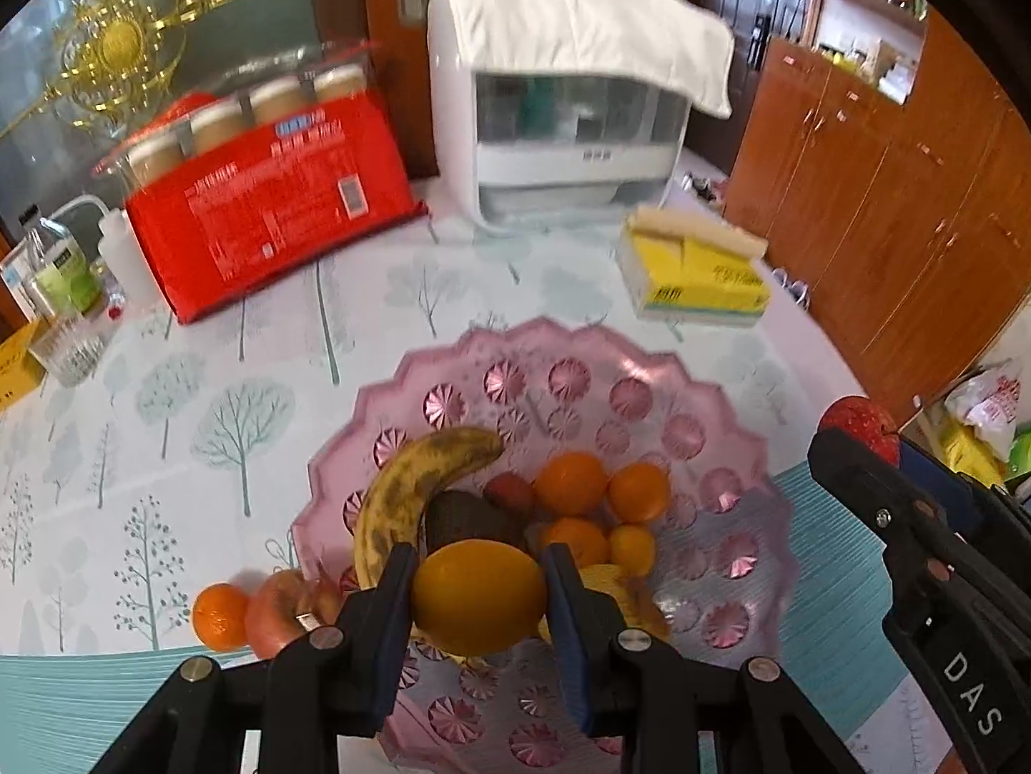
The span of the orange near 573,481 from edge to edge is 0.043 metres.
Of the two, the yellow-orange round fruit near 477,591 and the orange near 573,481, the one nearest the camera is the yellow-orange round fruit.
